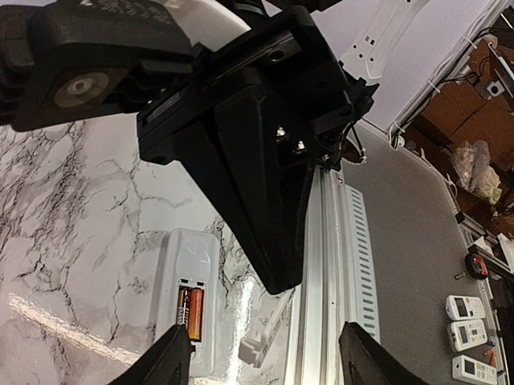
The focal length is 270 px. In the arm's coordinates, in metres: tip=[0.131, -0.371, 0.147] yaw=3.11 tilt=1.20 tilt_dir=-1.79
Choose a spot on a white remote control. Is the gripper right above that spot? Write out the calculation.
White remote control: at (461, 308)
Spot straight below the gripper: (198, 367)
Offset right in the image ≈ 0.422 m
Offset up in the image ≈ 0.072 m
Image right, in the arm's axes = (cos(yaw), sin(yaw)) = (cos(3.11), sin(3.11)) = (-1.000, 0.032)
Image up, in the arm's axes = (-sin(yaw), cos(yaw)) = (-0.032, -1.000)
Move = offset right × image right + offset up × image up = 0.422 × (-1.000, 0.032) + 0.072 × (-0.032, -1.000) = (-0.424, -0.058) m
Goal = tip + move = (0.131, -0.371) + (-0.424, -0.058) = (-0.293, -0.429) m
Distance to move = √((-0.424)² + (-0.058)²) = 0.428 m
Lined up (within 0.02 m)? 0.428 ≥ 0.02, so no
